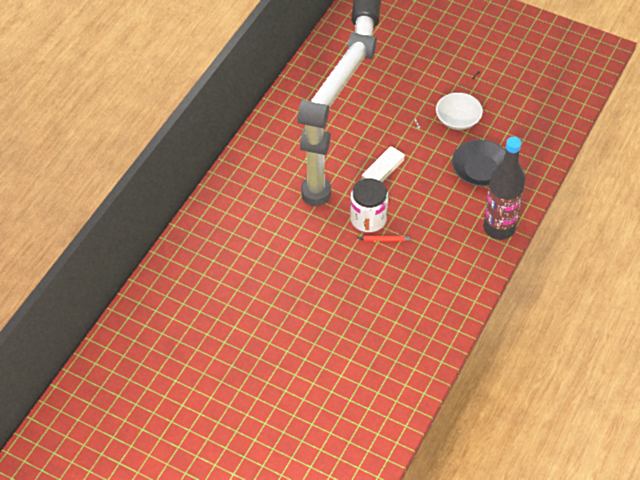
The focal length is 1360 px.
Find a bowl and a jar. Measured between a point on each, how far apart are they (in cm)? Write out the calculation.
Bowl: at (459, 111), depth ≈ 333.0 cm
Jar: at (369, 205), depth ≈ 303.8 cm
Gap across the image ≈ 33.2 cm
Depth gap = 333.0 - 303.8 = 29.2 cm
Total distance = √(gap across the image² + depth gap²) = √(33.2² + 29.2²) = 44.2 cm
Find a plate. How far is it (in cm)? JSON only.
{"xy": [477, 161], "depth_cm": 323.7}
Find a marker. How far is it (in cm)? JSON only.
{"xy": [385, 238], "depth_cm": 309.8}
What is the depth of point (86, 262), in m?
2.851
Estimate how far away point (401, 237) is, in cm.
309.8
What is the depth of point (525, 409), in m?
3.766
